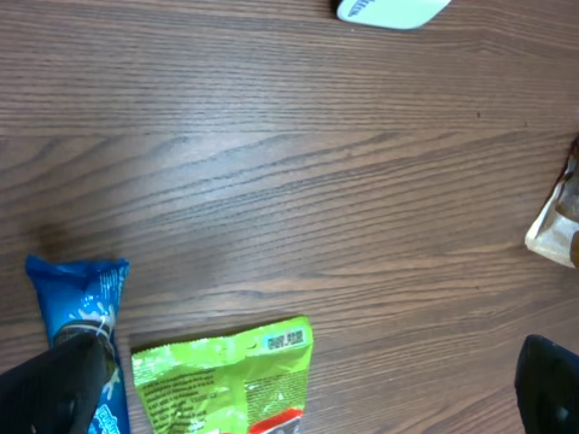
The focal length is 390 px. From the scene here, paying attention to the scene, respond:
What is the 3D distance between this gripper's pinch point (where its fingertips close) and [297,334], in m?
0.251

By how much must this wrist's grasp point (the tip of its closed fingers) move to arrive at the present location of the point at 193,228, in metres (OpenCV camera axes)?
(-0.077, -0.025, 0.212)

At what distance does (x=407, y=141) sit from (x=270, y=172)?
0.138m

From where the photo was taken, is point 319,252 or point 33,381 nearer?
point 33,381

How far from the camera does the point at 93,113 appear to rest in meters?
0.280

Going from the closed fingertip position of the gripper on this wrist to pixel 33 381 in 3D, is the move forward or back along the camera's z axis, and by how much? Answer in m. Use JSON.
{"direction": "back", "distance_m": 0.024}

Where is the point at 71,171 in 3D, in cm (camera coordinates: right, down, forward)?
(-15.1, -3.1, 27.8)

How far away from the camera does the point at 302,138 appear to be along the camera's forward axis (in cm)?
33.2

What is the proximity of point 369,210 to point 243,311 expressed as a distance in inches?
5.65

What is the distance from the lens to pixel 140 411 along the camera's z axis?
30.1 centimetres

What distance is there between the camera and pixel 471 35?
384 mm

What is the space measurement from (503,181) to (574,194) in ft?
0.272

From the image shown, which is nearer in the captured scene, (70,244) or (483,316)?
(70,244)

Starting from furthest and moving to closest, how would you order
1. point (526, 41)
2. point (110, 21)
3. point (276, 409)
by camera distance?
point (526, 41) > point (276, 409) > point (110, 21)

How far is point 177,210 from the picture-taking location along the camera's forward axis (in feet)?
0.991

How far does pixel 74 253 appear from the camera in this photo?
0.922 ft

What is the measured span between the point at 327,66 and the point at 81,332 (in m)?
0.273

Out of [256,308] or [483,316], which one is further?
[483,316]

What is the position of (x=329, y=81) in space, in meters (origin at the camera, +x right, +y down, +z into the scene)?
(0.035, -0.117, 0.337)

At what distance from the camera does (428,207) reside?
0.378 meters

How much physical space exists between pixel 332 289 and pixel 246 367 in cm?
9.7

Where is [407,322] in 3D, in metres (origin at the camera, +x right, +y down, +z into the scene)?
(0.115, 0.103, 0.378)

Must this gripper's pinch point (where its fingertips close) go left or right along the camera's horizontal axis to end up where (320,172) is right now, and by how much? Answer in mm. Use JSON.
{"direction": "right", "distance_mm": 24}

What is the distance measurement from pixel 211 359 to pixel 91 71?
0.756ft

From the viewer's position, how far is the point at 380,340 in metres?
0.370

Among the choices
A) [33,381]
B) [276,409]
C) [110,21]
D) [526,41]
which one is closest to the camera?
[33,381]

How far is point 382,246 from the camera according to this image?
1.195ft
